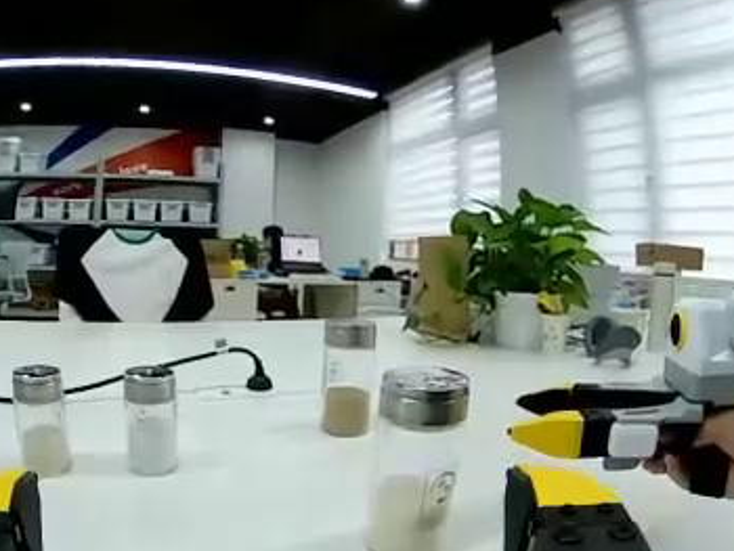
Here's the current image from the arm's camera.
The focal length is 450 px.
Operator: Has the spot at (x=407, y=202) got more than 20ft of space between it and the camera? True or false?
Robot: false
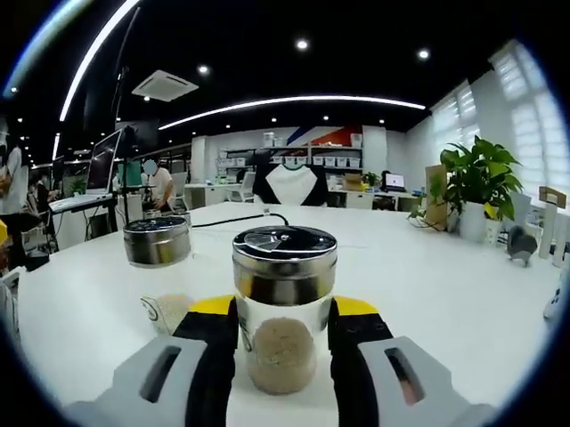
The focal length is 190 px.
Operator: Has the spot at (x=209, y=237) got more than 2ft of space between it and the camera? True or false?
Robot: false
